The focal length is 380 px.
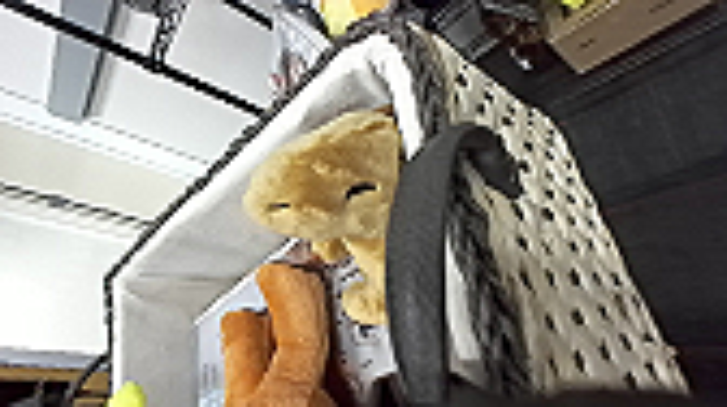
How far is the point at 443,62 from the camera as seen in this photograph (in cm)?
18.1

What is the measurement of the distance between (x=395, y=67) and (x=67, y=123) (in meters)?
1.152

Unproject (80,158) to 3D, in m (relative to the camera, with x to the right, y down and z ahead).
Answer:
(-0.816, -0.147, 1.125)

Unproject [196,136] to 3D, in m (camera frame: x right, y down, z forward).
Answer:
(-0.412, -0.187, 0.997)

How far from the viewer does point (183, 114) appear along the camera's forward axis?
3.066 feet

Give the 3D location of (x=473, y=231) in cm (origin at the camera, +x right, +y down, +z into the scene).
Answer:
(4.2, 0.9, 13.3)

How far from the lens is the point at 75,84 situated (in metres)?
0.891

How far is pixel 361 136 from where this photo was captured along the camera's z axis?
175 mm

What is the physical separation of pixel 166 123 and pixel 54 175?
0.558m

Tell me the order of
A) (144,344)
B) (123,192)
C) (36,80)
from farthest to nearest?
(123,192)
(36,80)
(144,344)

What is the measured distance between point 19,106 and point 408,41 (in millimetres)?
1206

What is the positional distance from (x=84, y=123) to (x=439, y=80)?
1.128 meters

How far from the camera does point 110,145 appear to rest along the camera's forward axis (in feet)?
3.486

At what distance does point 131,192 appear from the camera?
1248 millimetres

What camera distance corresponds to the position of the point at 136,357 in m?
0.352

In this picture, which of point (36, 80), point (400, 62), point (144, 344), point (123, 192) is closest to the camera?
point (400, 62)

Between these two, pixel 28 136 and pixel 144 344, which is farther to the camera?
pixel 28 136

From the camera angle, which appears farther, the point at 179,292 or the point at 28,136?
the point at 28,136

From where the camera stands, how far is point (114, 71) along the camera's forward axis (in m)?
0.851

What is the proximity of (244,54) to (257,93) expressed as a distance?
0.339ft

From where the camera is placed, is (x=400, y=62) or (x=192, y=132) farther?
(x=192, y=132)

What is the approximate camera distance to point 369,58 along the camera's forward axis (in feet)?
0.642

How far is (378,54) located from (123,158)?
45.19 inches
